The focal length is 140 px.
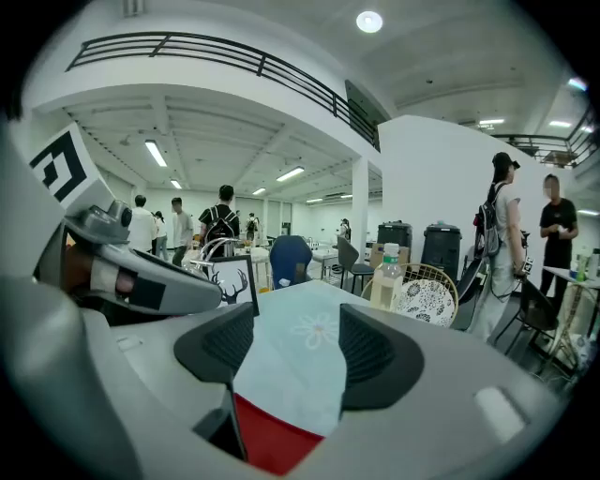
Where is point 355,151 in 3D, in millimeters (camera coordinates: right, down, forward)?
(1025, -1561, 2265)

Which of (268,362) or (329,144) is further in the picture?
(329,144)

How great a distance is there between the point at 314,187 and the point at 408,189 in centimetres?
314.8

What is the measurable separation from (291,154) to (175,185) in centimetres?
412.7

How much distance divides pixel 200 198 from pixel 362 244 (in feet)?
19.11

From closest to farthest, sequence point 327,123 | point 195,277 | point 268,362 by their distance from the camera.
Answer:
point 195,277 → point 268,362 → point 327,123

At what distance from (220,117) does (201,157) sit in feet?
5.40

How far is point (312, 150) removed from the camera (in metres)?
2.77

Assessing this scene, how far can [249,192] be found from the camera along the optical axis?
5011 mm

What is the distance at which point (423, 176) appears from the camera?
2060mm

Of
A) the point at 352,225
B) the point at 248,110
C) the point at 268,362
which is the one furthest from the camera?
the point at 352,225

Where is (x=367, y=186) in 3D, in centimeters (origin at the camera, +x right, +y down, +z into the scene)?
(133.0, -98.7, 252.2)

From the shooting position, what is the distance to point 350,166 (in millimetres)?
3078

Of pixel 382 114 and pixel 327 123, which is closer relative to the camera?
pixel 327 123

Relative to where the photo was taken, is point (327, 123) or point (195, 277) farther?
point (327, 123)

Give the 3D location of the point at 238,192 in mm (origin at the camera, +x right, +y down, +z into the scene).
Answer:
(-2310, -1664, 4983)

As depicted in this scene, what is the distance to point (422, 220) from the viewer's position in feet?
6.93

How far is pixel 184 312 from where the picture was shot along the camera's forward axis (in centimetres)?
7.8

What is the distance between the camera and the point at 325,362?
0.801ft

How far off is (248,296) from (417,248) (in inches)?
114.48

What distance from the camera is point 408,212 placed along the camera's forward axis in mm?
2347

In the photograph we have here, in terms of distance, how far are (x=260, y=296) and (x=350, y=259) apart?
4.013ft

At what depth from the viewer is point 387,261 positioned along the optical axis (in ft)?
1.13
